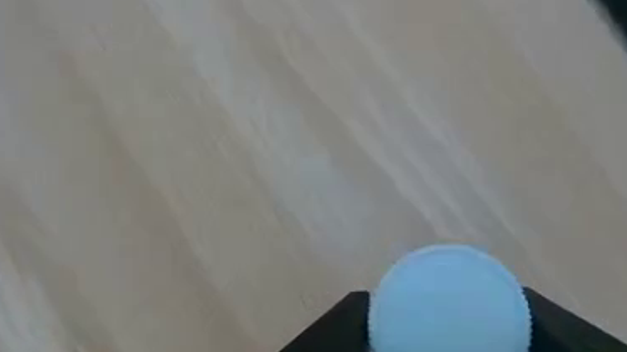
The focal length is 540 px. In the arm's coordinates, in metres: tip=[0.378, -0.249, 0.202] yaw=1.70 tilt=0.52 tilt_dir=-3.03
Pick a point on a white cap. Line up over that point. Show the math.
White cap: pixel (450, 307)
Spot straight below the gripper: (442, 313)
Gap right in the image ≈ -0.001 m
Gap up in the image ≈ 0.001 m
Image right, in the arm's axes = (cos(yaw), sin(yaw)) = (cos(1.70), sin(1.70)) = (-0.129, 0.992)
Image up, in the arm's axes = (-sin(yaw), cos(yaw)) = (-0.992, -0.129)
Move = gap right · image right + gap up · image up = -0.001 · (-0.129, 0.992) + 0.001 · (-0.992, -0.129) = (-0.001, -0.001) m
Goal = tip + move = (0.378, -0.249) + (-0.001, -0.001) = (0.377, -0.250) m
Length of the move = √((-0.001)² + (-0.001)²) = 0.001 m
Lined up before moving (within 0.02 m)? 0.001 < 0.02, so yes
